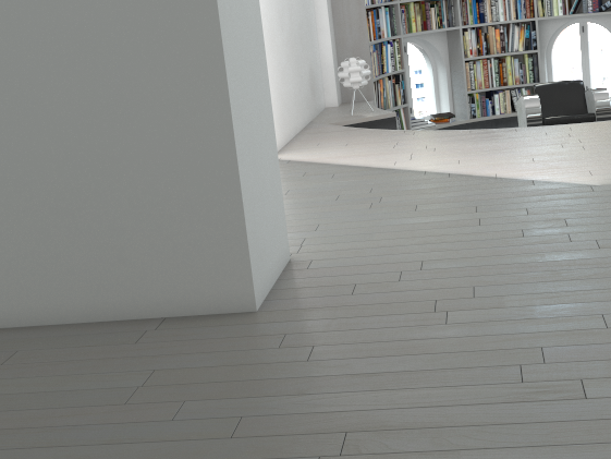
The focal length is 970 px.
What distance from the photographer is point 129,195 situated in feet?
12.4

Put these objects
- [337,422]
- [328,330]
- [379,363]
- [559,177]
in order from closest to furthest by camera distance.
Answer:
[337,422] < [379,363] < [328,330] < [559,177]

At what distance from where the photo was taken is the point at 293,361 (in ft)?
10.7

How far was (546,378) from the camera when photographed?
2.87 m

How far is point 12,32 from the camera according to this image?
12.1 feet

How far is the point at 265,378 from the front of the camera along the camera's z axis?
10.4ft

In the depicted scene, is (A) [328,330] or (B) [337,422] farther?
(A) [328,330]

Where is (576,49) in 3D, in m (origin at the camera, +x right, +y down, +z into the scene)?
(9.79, -6.47, 33.90)

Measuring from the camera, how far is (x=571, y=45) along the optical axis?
111ft

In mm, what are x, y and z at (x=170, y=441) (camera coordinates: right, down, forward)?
(-376, 590, 2816)

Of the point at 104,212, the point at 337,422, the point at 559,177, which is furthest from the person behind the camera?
the point at 559,177

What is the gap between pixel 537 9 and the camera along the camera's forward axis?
11.4 m

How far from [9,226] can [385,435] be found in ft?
6.33

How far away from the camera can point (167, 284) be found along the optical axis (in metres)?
3.85

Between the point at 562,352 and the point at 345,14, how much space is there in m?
7.20

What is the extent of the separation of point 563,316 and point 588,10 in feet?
27.6

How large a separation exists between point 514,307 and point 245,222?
3.48 ft

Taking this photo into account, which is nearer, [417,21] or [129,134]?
[129,134]

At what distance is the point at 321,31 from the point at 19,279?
6158 mm

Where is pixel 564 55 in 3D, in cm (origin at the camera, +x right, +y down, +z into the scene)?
(934, -626, 3390)

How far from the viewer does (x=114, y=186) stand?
378 centimetres

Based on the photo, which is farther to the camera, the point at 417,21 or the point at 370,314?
the point at 417,21

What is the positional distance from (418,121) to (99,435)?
28.3 feet
